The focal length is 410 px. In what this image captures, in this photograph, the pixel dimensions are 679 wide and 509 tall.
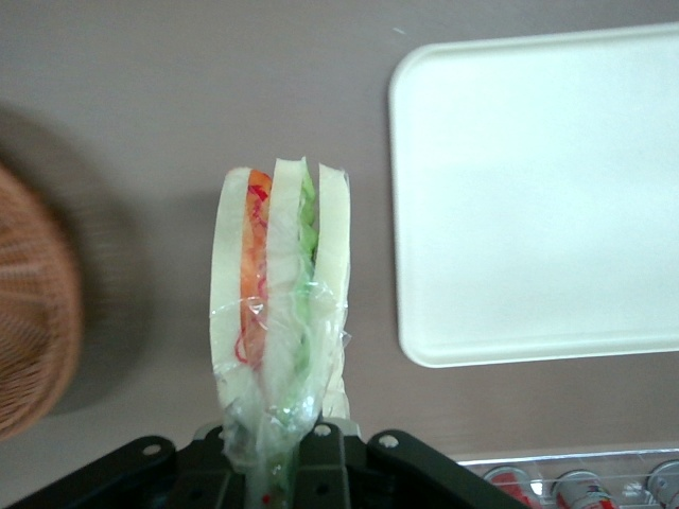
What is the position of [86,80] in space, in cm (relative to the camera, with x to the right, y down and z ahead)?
(-19.9, -14.0, 31.8)

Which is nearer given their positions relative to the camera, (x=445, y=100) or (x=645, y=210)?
(x=445, y=100)

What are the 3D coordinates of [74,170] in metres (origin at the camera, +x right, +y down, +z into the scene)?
(-0.221, -0.074, 0.337)

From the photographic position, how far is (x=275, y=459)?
10.6 centimetres

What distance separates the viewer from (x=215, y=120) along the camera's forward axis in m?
0.33

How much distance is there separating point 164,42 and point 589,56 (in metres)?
0.32

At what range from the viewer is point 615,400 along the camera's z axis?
39.9cm

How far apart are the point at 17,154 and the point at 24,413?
0.715 feet

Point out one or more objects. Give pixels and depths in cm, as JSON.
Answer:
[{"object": "sandwich", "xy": [277, 317], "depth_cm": 12.0}]

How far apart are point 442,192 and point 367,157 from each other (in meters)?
0.07

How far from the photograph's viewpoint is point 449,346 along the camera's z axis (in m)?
0.38

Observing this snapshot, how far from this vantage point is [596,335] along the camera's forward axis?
37.7 cm

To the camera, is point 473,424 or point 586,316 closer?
point 586,316

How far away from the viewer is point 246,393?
114 millimetres

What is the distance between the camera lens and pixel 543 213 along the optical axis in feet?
1.13

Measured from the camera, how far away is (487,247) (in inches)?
13.87

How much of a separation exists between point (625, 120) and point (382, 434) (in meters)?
0.34

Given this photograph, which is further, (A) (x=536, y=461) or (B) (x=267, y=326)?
(A) (x=536, y=461)
